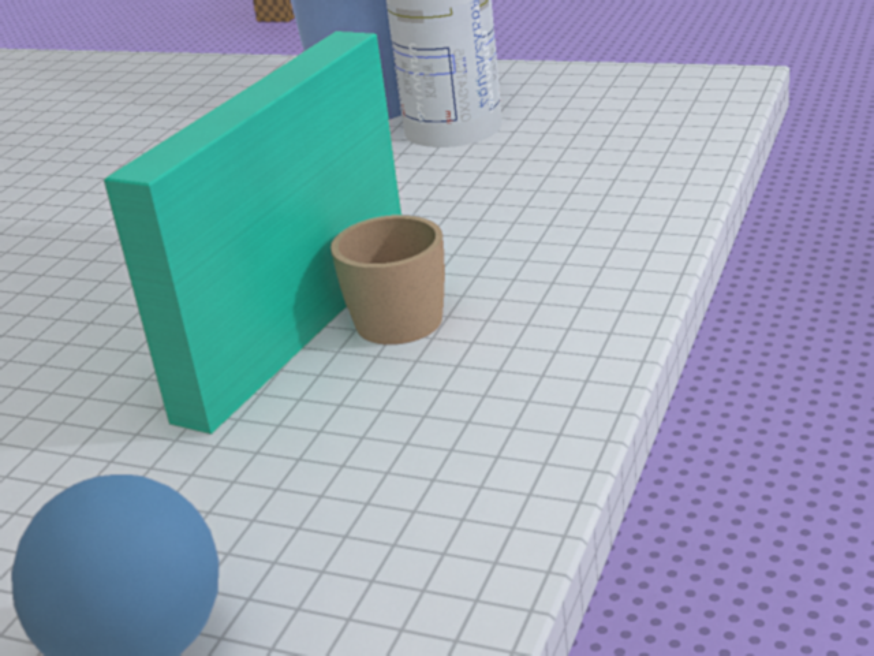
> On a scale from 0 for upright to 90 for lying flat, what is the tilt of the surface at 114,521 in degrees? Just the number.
67
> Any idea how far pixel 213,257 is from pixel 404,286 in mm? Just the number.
90
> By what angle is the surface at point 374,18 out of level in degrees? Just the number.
86
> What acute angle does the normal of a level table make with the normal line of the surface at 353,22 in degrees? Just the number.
86
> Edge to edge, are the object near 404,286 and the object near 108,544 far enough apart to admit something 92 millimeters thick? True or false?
true
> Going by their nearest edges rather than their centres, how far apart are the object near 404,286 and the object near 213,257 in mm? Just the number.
6
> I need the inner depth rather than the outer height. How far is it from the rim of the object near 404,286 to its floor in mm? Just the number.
41
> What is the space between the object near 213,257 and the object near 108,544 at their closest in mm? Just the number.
91
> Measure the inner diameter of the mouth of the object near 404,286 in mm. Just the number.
45
